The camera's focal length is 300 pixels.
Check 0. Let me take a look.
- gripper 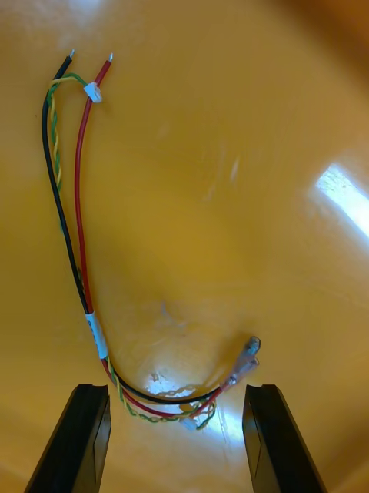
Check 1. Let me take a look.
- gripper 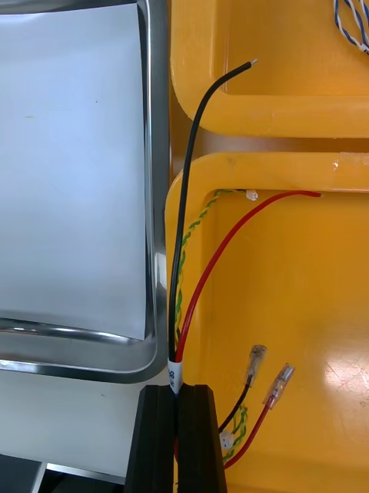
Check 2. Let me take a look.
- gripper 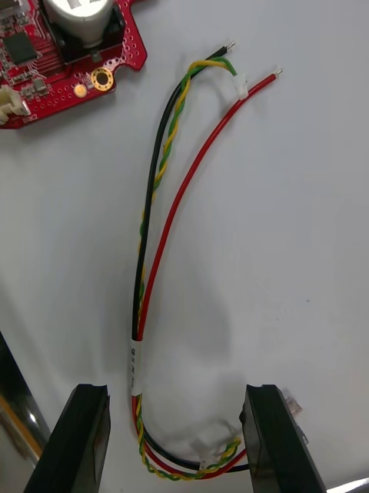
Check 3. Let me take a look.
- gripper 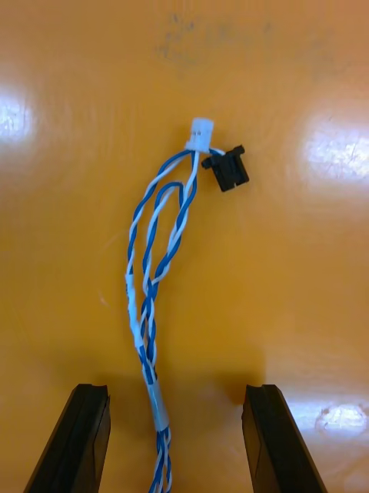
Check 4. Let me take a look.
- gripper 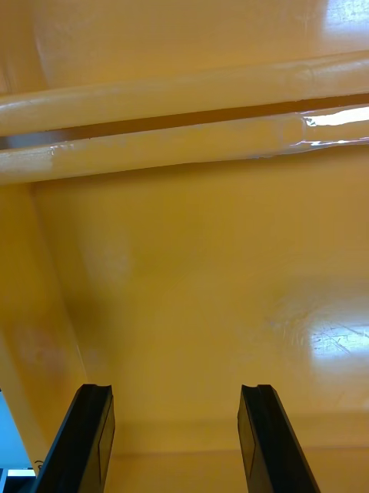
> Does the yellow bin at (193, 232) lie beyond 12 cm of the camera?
yes
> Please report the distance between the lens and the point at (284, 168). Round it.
19 cm
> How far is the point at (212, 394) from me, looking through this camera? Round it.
26 cm
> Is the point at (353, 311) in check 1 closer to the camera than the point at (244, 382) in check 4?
yes
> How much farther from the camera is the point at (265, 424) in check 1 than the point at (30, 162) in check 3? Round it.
15 cm
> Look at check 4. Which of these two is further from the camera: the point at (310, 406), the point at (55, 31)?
the point at (310, 406)
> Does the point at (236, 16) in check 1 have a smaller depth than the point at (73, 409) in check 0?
no
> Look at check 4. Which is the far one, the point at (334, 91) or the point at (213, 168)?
the point at (213, 168)
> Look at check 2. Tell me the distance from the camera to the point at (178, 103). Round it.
9 cm
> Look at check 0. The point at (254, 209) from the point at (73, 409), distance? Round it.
9 cm
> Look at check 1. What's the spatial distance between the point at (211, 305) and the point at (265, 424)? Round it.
11 cm
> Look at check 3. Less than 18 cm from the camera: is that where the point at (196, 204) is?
yes
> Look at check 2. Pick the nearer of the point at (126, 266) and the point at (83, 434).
the point at (83, 434)
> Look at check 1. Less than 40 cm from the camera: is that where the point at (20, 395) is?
yes
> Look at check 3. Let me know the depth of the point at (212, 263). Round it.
10 cm
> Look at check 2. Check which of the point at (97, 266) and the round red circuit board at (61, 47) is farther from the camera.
the point at (97, 266)
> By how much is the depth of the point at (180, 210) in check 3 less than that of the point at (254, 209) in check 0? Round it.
3 cm
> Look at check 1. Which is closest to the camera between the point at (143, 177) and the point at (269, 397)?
the point at (143, 177)
